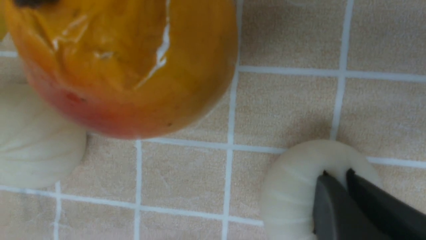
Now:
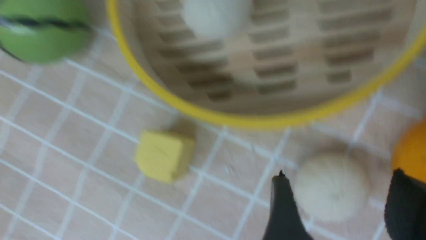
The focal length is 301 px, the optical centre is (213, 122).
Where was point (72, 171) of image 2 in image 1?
out of view
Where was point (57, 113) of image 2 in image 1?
out of view
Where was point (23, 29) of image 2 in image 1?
out of view
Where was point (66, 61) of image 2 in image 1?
out of view
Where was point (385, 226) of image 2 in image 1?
on the gripper
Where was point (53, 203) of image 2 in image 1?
out of view
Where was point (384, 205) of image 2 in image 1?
on the gripper
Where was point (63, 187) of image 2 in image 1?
out of view
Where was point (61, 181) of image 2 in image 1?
out of view
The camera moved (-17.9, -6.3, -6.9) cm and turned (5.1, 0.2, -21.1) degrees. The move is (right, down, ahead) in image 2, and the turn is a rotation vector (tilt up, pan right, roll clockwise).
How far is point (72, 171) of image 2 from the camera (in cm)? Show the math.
Same point in image 1: out of view, so can't triangulate
Estimated depth ≈ 28.0 cm
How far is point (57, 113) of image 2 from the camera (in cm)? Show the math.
Same point in image 1: out of view, so can't triangulate
Estimated depth ≈ 28.3 cm
